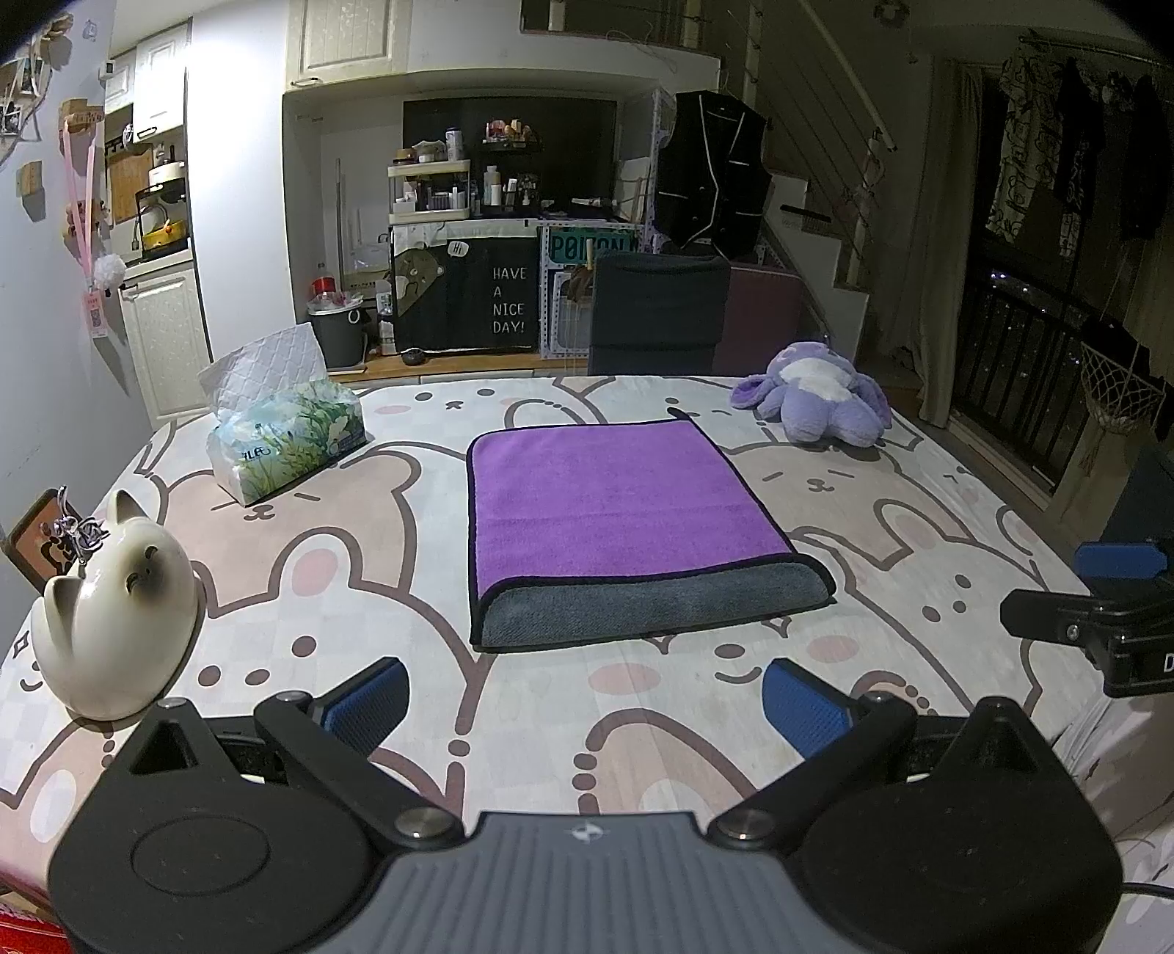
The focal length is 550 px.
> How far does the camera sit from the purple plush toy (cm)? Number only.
67
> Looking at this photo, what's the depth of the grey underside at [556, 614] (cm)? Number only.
39
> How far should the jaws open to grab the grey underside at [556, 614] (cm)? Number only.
4
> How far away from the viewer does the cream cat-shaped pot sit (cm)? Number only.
28
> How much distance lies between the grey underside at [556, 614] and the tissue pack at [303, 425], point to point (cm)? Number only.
35
